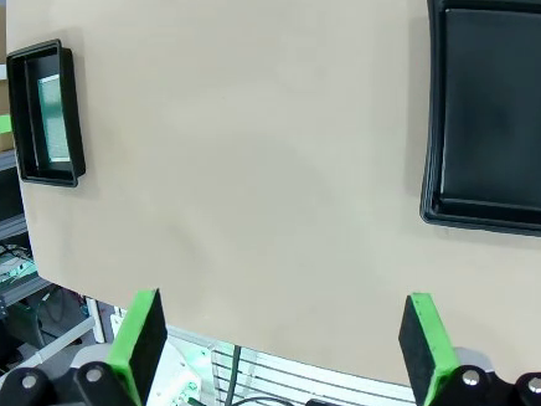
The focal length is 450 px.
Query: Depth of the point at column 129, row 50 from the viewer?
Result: roughly 472 millimeters
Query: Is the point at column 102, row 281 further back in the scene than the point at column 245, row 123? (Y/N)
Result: Y
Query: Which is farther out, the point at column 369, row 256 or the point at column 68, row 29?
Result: the point at column 68, row 29
